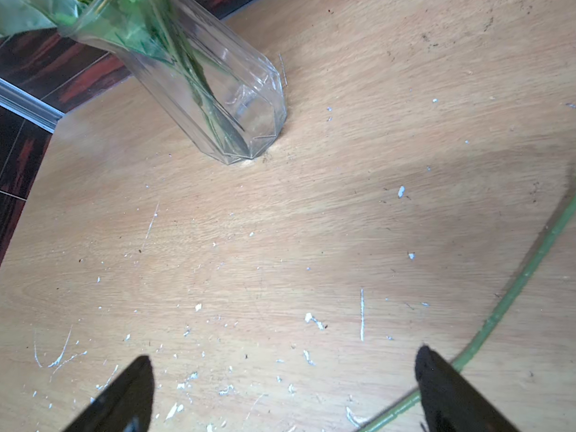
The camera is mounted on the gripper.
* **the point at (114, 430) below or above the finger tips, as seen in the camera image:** below
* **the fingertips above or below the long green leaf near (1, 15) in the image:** below
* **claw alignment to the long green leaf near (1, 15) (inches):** left by 6.6 and up by 3.7
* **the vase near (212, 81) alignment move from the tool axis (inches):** left by 2.4 and up by 1.9
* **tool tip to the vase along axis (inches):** 8.7
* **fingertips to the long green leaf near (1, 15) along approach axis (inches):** 5.7
